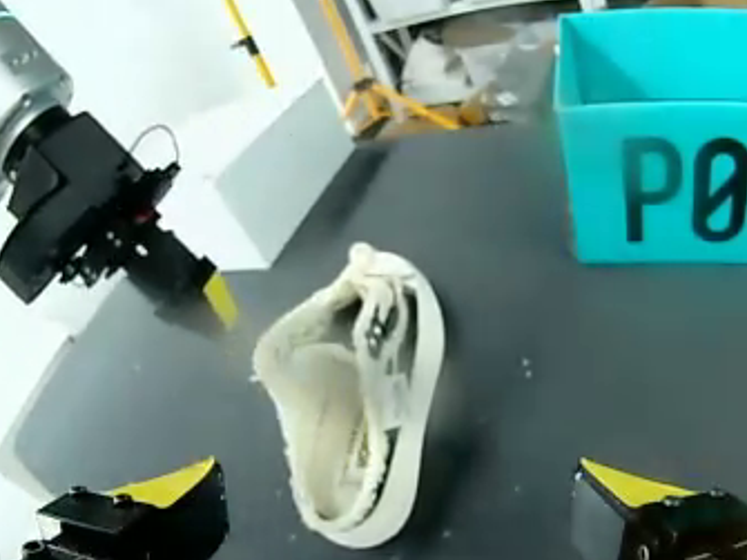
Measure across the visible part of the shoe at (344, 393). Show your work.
Actual size ≈ 12.5 cm
Endpoints: (257, 376), (430, 410)
Size in the image = sqrt((430 - 257)^2 + (410 - 376)^2) = 176 px
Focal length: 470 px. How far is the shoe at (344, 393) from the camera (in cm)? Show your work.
Distance from the camera = focal length * actual size / size in the image = 470 * 12.5 / 176 = 33.4 cm
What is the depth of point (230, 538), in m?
0.335
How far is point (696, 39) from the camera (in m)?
0.422
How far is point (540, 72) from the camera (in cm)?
170.4
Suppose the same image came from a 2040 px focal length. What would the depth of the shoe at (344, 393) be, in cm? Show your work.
Distance from the camera = focal length * actual size / size in the image = 2040 * 12.5 / 176 = 144.9 cm
